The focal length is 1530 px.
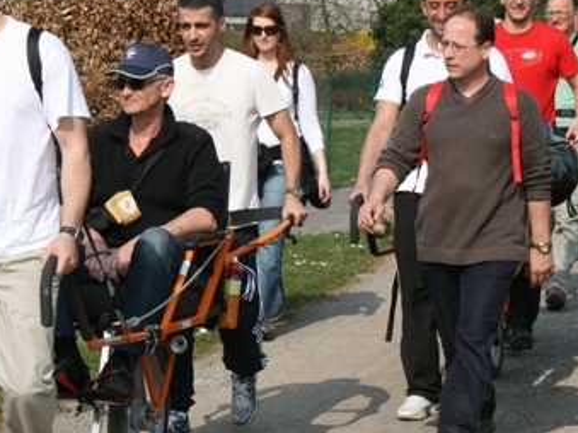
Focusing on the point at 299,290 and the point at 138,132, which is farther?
the point at 299,290

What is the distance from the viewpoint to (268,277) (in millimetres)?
9921

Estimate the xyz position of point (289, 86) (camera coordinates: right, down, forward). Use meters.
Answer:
(0.00, -0.83, 9.77)

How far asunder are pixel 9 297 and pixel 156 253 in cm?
82

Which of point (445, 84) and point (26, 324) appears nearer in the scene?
point (26, 324)

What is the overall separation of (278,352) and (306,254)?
4.26m

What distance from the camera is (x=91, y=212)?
6310mm

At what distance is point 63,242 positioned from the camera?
5.29 metres

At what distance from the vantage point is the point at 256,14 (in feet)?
32.0

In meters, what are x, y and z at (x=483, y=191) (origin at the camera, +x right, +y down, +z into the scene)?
(0.86, -0.11, 6.77)

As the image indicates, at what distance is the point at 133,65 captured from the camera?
631cm

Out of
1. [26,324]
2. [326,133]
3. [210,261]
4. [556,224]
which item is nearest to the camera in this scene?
[26,324]

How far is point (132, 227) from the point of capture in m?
6.32

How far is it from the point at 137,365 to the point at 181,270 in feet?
1.39

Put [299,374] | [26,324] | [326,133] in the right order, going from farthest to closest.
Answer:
[326,133] → [299,374] → [26,324]

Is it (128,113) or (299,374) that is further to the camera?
(299,374)

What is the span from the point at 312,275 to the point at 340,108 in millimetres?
14702

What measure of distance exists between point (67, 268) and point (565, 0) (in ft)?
23.9

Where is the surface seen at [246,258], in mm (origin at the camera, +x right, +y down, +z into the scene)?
(-205, 201, 7368)

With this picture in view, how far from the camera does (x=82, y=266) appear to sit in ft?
19.6

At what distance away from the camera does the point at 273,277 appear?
994cm

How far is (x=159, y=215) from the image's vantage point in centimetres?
636

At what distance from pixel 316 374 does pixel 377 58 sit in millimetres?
27824
